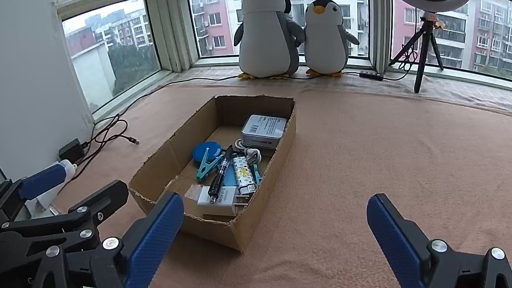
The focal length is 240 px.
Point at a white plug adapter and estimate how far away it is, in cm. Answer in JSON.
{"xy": [221, 196], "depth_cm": 27.9}
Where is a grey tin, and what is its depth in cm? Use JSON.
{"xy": [264, 132], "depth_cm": 37.5}
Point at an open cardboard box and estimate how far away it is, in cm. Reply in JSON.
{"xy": [273, 165], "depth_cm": 29.2}
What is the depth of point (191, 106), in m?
0.58
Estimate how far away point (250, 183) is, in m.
0.31
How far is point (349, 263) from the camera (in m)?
0.21
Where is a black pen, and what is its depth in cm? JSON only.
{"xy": [220, 175], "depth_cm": 29.9}
